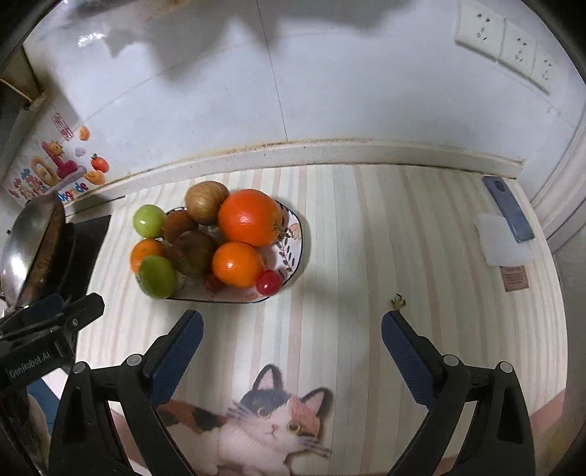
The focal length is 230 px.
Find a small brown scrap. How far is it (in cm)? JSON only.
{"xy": [397, 302], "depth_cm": 25.2}
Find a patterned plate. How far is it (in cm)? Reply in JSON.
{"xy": [293, 238], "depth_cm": 29.1}
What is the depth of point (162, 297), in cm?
25.2
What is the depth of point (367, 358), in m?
0.23
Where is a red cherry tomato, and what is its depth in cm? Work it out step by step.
Location: (268, 282)
Edges: (259, 293), (278, 274)
Size in the image = √((278 − 259)² + (293 − 274)²) = 27 px
Physical size ≈ 3.0 cm
Depth = focal length × physical size ÷ size in the image = 230 × 3.0 ÷ 27 = 25.6 cm
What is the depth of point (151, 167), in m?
0.40
